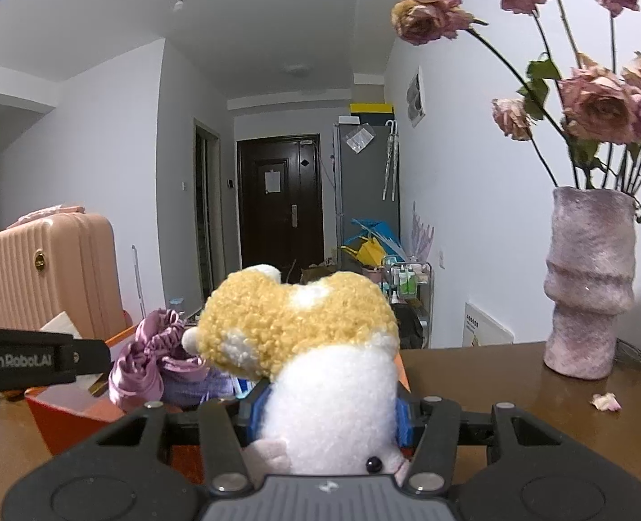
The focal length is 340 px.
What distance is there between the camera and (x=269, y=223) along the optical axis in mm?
4736

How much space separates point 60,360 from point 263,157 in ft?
15.846

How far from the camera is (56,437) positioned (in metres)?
0.194

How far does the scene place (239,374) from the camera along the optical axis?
0.144 meters

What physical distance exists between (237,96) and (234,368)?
4.813 metres

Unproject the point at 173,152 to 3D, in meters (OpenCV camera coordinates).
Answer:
(-1.341, -1.027, 2.773)

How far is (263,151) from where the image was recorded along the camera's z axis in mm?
4596

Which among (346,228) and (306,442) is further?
(346,228)

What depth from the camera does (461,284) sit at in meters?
1.428

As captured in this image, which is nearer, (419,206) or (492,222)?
(492,222)

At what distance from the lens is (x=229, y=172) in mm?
4379

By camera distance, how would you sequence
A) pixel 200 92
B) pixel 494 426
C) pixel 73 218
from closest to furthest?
pixel 494 426, pixel 73 218, pixel 200 92

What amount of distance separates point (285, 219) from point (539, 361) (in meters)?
4.464

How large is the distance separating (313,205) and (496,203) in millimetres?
3751

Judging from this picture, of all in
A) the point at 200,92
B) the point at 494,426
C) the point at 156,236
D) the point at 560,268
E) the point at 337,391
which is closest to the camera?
the point at 494,426

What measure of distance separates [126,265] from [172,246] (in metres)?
0.459

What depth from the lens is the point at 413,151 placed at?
88.71 inches

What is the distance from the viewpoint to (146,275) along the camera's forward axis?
2571mm

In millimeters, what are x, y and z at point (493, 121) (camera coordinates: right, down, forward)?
(593, -506, 992)

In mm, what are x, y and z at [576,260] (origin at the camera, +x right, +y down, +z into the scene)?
(303, -11, 314)

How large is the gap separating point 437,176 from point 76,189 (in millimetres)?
2999

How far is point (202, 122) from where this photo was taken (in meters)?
3.409

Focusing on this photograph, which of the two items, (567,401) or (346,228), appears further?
(346,228)
